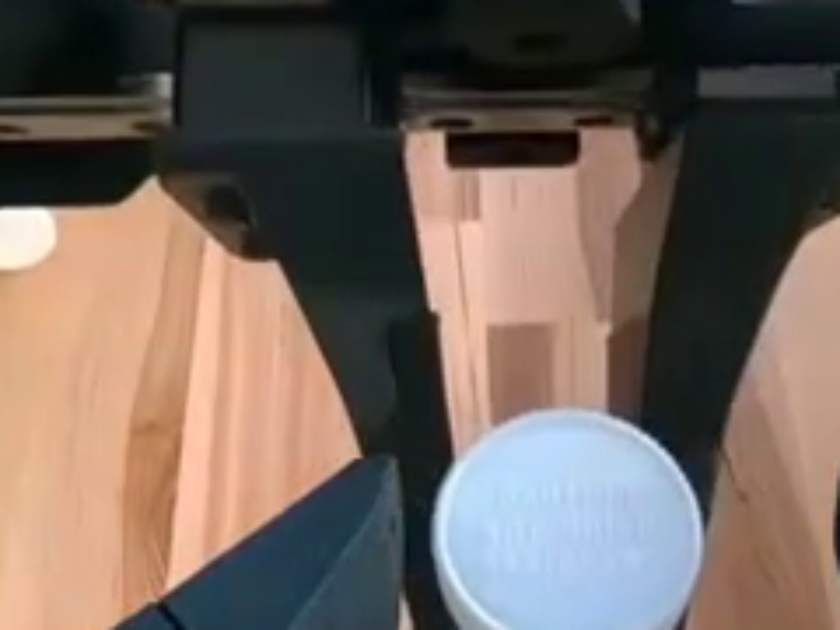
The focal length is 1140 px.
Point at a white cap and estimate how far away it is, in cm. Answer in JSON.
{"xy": [565, 537], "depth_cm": 10.7}
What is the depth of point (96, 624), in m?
0.29
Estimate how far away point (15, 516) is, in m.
0.31
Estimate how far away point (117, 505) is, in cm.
31.2
